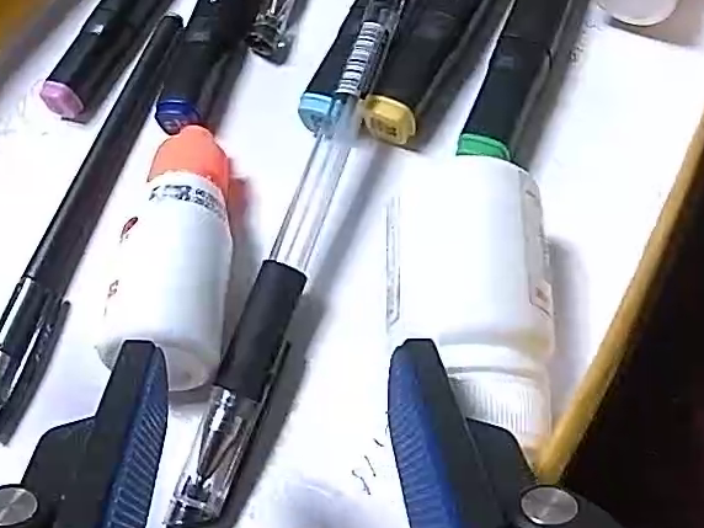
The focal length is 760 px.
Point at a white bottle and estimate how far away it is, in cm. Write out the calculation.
Position in the image: (170, 276)
Endpoints: (118, 245), (229, 267)
Apparent span = √((229 − 118)² + (267 − 245)²) = 113 px
Physical span ≈ 2.5 cm
Depth = focal length × physical span / apparent span = 760 × 2.5 / 113 = 16.8 cm
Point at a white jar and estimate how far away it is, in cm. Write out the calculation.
Position in the image: (463, 220)
Endpoints: (387, 305), (552, 305)
Apparent span = 552 − 387 = 165 px
Physical span ≈ 3.2 cm
Depth = focal length × physical span / apparent span = 760 × 3.2 / 165 = 14.7 cm
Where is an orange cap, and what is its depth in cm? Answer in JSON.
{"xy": [190, 154], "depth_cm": 19.2}
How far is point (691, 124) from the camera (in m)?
0.169
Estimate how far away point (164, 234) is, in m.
0.168
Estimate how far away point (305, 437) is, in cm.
15.9
